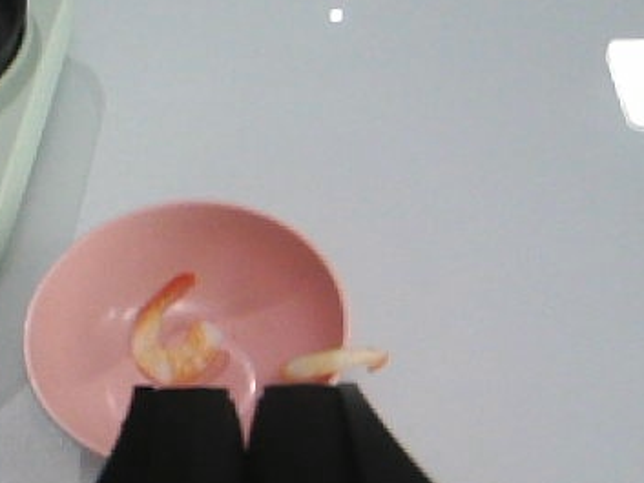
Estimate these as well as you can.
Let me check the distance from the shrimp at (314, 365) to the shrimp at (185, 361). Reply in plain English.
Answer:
8.4 cm or so.
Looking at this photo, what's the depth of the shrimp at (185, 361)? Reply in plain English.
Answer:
Maybe 41.6 cm.
